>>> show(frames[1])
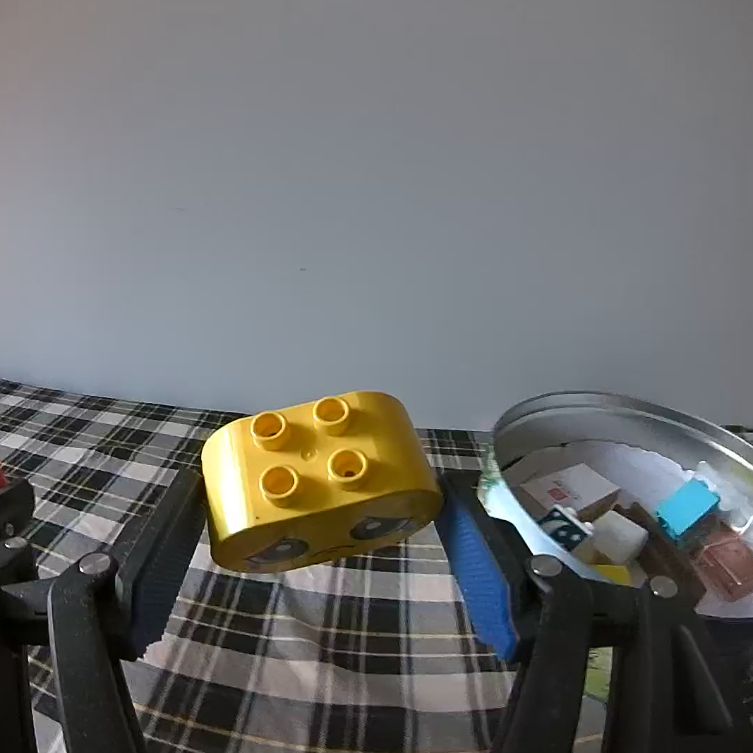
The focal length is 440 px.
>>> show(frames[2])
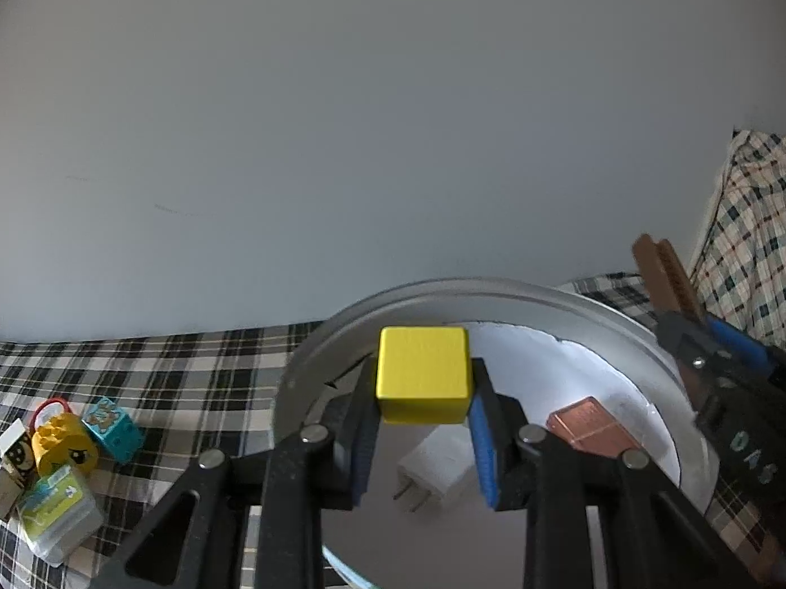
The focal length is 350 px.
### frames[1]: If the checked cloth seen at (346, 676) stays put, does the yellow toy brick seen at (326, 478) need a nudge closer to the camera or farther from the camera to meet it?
farther

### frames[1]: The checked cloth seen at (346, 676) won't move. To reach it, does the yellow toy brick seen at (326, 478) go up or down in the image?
down

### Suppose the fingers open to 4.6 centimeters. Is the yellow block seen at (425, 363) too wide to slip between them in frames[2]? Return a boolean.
False

